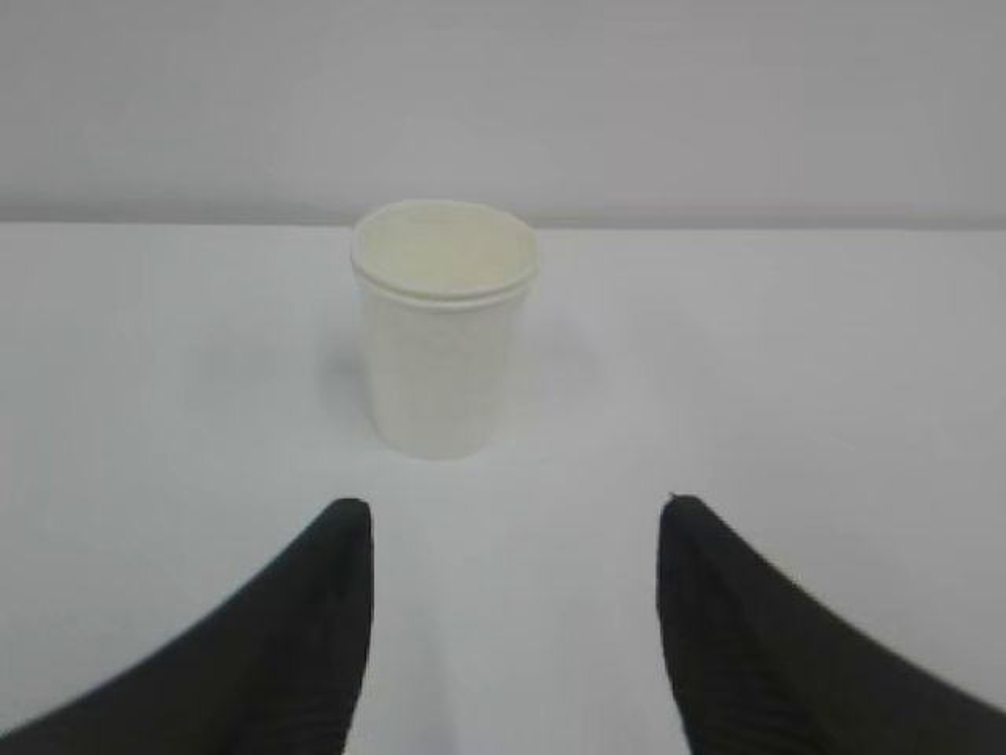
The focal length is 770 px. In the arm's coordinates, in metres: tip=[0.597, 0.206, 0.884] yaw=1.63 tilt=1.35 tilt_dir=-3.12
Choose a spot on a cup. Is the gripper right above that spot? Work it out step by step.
Cup: pixel (445, 268)
Spot straight below the gripper: below the image
Offset right in the image ≈ -0.019 m
Offset up in the image ≈ 0.188 m
Image right, in the arm's axes = (cos(yaw), sin(yaw)) = (cos(1.63), sin(1.63)) = (-0.059, 0.998)
Image up, in the arm's axes = (-sin(yaw), cos(yaw)) = (-0.998, -0.059)
Move = offset right · image right + offset up · image up = -0.019 · (-0.059, 0.998) + 0.188 · (-0.998, -0.059) = (-0.187, -0.030) m
Goal = tip + move = (0.597, 0.206) + (-0.187, -0.030) = (0.410, 0.176) m
Distance to move = √((-0.187)² + (-0.030)²) = 0.189 m
Lined up (within 0.02 m)? 0.189 ≥ 0.02, so no
